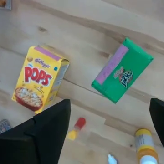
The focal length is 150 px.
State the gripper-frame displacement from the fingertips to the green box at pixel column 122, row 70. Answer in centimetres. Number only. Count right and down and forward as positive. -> (+1.6, -0.7, +7.4)
